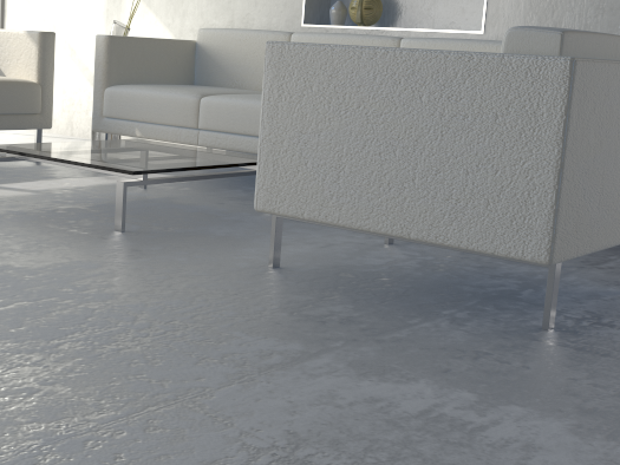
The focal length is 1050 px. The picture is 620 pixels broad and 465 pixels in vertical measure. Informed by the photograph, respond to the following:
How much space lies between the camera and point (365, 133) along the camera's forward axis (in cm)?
251

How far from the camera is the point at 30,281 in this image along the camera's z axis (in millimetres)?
2419

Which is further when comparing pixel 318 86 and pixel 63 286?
pixel 318 86

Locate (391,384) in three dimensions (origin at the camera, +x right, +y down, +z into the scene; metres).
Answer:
(0.14, 0.27, 1.89)

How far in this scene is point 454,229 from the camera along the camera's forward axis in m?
2.40

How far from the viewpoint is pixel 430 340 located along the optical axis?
2207mm

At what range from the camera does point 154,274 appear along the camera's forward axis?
2602 millimetres

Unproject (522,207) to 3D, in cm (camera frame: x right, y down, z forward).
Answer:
(45, -5, 230)

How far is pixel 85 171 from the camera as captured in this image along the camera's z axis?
4470mm

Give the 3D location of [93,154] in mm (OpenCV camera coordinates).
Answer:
(-725, -264, 3466)

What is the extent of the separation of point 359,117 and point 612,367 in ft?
2.66

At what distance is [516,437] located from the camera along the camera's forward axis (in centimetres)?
168

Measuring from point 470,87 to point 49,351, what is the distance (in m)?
1.08

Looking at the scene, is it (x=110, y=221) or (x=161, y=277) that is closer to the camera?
(x=161, y=277)

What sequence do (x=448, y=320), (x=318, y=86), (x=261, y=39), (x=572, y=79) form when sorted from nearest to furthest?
1. (x=572, y=79)
2. (x=448, y=320)
3. (x=318, y=86)
4. (x=261, y=39)

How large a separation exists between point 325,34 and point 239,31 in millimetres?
486

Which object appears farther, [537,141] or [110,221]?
[110,221]

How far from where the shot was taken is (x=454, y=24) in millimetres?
4801

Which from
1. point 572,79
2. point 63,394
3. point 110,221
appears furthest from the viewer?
point 110,221

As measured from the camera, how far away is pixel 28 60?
463cm

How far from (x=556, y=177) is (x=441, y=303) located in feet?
1.49

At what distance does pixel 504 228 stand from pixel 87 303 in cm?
92

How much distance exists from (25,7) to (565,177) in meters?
4.63
